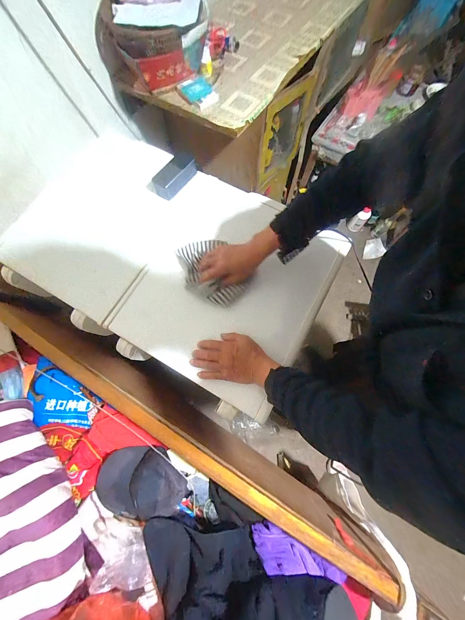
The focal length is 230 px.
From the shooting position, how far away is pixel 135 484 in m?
0.608

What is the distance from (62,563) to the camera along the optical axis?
1.715ft

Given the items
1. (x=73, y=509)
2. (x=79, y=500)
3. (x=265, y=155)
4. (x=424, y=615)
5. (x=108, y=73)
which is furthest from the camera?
(x=265, y=155)

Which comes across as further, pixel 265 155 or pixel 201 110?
pixel 265 155

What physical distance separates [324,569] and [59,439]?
799 mm

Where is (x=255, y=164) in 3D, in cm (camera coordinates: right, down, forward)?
(10.9, -68.8, 108.1)

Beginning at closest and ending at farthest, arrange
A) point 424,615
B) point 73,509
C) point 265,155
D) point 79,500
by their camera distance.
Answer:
point 424,615
point 73,509
point 79,500
point 265,155

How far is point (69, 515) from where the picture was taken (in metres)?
0.574

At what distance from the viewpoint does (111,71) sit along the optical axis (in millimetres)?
702

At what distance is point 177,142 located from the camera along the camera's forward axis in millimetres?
892

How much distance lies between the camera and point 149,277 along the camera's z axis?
1.943 feet

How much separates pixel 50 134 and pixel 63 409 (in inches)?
33.11

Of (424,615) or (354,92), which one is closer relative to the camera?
(424,615)

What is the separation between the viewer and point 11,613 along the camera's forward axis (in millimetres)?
489

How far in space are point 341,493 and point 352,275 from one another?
1203 mm

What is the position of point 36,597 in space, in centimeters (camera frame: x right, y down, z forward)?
(-43.3, 63.5, 50.4)

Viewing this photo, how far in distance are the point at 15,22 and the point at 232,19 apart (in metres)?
0.790

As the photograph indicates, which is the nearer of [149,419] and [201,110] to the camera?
[149,419]

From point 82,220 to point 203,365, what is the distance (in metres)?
0.748

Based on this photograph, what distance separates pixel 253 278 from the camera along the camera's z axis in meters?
0.529

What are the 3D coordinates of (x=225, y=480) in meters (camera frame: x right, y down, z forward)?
(-0.016, 0.374, 0.502)

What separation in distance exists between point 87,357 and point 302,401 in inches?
26.03

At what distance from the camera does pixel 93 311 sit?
0.561 metres
